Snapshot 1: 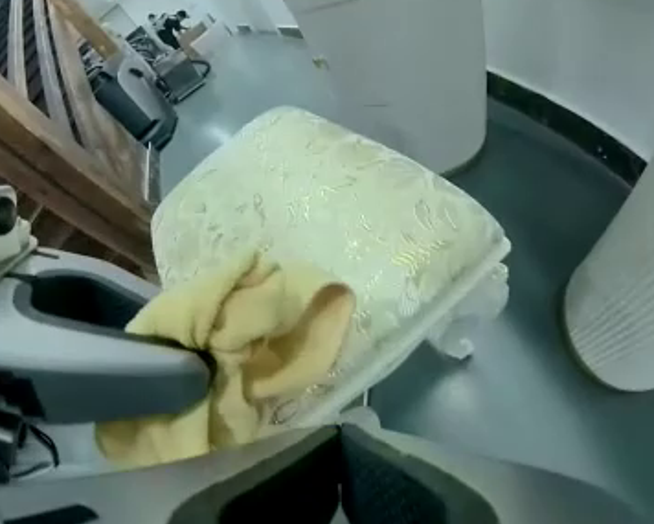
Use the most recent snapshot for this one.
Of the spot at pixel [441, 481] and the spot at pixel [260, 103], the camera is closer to the spot at pixel [441, 481].
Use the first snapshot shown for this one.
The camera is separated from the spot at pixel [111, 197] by 72 cm.
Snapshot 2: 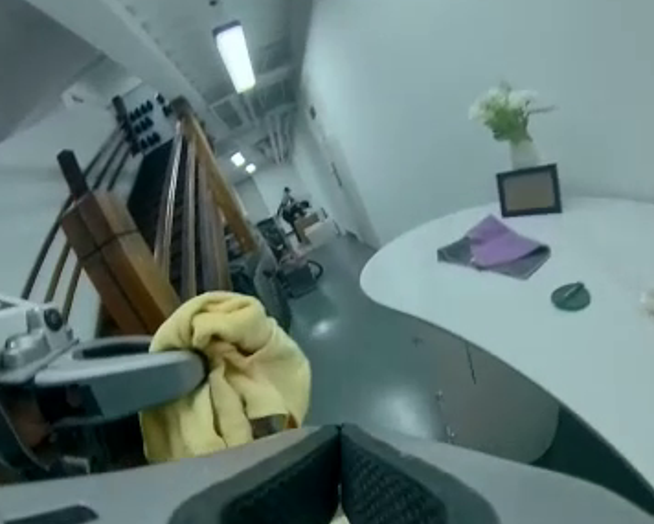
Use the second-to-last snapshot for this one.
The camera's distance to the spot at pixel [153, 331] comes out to 10 cm.
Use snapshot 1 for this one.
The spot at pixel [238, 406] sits 11 cm from the camera.
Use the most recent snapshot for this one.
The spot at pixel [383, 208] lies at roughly 235 cm from the camera.
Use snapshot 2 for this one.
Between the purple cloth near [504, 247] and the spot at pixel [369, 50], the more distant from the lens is the spot at pixel [369, 50].
